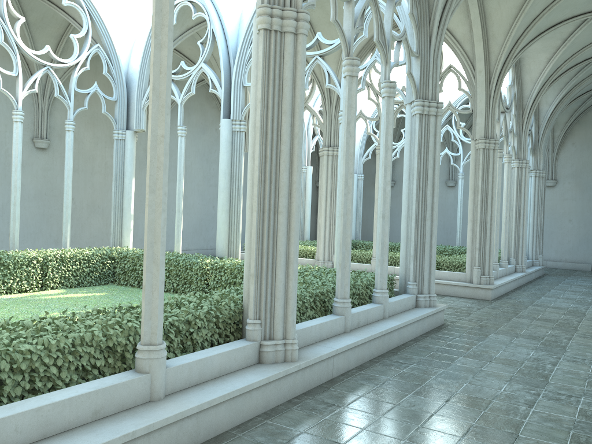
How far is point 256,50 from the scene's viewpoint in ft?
18.4

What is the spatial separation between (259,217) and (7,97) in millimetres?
13612

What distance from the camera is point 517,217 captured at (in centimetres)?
1690

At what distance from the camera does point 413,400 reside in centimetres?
540

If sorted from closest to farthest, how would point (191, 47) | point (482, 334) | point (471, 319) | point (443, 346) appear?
point (443, 346), point (482, 334), point (471, 319), point (191, 47)

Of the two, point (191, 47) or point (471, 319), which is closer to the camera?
point (471, 319)

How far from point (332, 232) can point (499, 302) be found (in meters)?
5.21

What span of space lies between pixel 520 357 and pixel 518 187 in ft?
35.6

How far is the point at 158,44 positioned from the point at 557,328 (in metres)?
8.80

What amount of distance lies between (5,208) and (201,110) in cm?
939

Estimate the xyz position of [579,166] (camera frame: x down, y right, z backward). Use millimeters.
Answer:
(-2524, 12829, -23194)

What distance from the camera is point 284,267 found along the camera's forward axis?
5419 mm

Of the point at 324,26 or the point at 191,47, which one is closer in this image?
the point at 324,26

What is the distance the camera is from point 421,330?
857 centimetres

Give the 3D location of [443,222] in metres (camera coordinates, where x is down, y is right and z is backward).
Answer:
(0.04, 7.63, -26.58)

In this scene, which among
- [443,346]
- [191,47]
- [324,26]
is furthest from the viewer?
[191,47]

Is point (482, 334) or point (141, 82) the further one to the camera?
point (141, 82)

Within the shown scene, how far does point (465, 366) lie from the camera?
679 centimetres

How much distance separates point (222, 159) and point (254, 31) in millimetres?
6219

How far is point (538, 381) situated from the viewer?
20.4 feet

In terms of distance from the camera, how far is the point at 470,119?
24.9m

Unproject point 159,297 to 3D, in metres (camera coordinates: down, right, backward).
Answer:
(0.61, -1.11, -4.17)

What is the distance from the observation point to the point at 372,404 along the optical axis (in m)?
5.23
